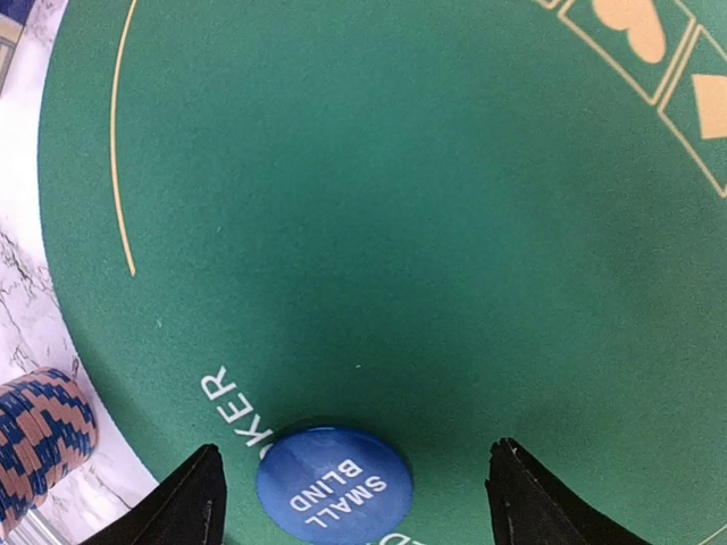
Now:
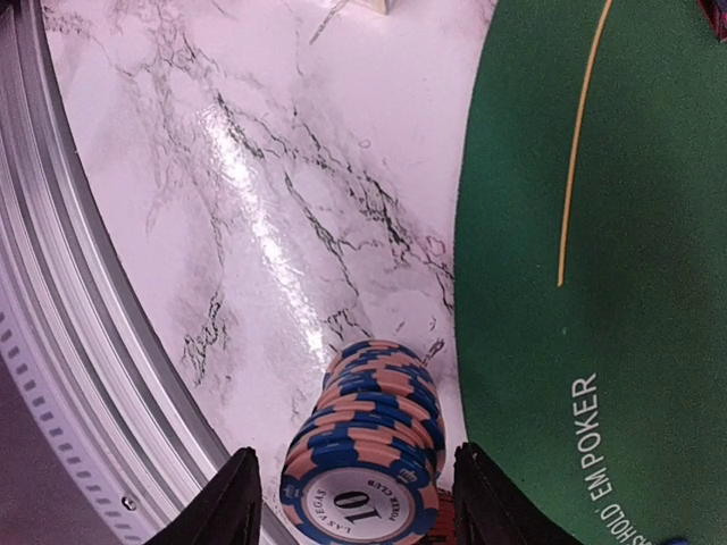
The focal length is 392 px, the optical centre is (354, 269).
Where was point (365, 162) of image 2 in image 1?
out of view
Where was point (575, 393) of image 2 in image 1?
[211, 394]
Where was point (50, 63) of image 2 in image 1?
out of view
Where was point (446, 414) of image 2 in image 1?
[113, 432]
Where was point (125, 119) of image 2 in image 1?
out of view
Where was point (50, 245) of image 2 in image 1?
out of view
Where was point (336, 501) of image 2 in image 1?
out of view
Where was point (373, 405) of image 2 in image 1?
out of view
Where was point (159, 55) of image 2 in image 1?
out of view
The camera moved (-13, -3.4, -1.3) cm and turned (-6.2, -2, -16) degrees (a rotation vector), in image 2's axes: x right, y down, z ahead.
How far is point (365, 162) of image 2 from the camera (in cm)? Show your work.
In image 1: out of view, so can't triangulate
Depth by eye ~ 12.4 cm
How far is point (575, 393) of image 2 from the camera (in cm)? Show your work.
In image 1: (211, 394)
Lens distortion: too large to triangulate
Depth by eye ~ 12.7 cm
